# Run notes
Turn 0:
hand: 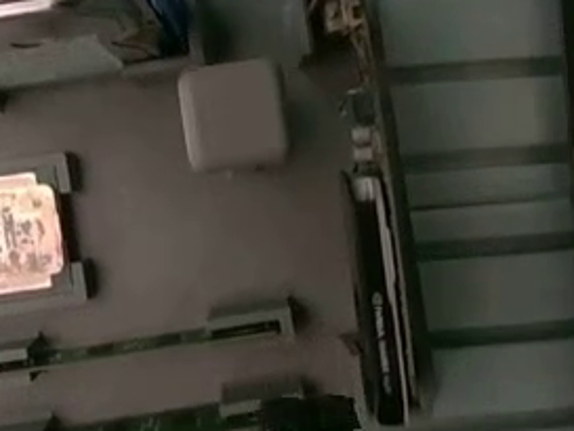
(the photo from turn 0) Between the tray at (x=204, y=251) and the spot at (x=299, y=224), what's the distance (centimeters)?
4.3 cm
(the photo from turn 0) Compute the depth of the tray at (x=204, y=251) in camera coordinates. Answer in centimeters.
36.2 cm
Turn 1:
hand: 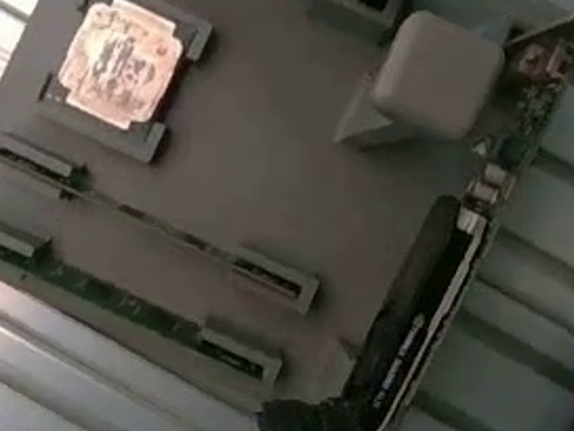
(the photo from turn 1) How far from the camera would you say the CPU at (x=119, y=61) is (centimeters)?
33.7 cm
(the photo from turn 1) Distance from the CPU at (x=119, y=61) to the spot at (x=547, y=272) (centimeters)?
21.0 cm
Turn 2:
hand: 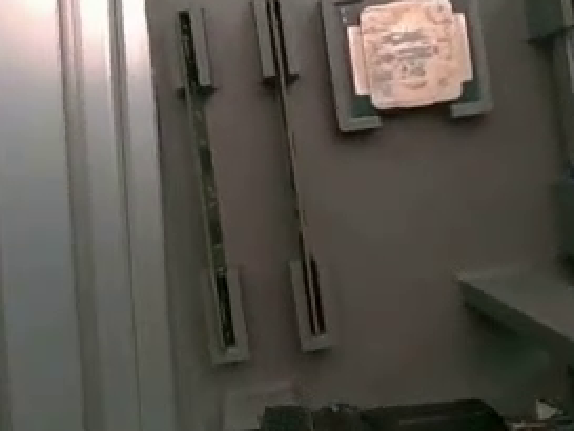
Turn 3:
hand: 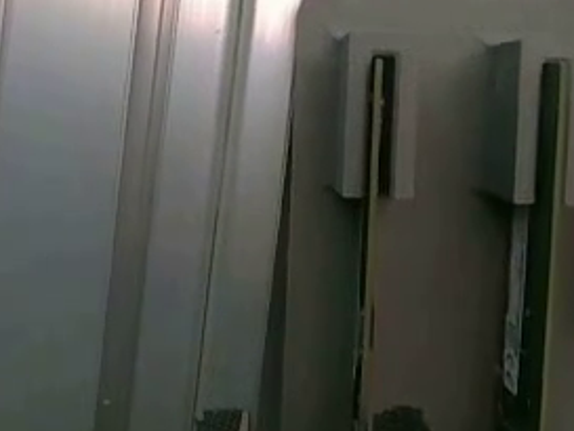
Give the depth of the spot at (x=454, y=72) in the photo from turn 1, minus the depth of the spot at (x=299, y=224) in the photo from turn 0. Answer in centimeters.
-14.2 cm
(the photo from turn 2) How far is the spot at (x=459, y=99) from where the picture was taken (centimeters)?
34.2 cm
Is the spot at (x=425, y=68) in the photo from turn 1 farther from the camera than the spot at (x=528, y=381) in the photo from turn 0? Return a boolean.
false
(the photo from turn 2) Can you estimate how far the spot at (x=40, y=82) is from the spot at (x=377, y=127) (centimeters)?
14.6 cm
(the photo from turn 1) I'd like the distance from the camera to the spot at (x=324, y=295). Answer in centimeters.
35.8 cm
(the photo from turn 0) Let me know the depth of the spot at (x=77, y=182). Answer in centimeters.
35.7 cm
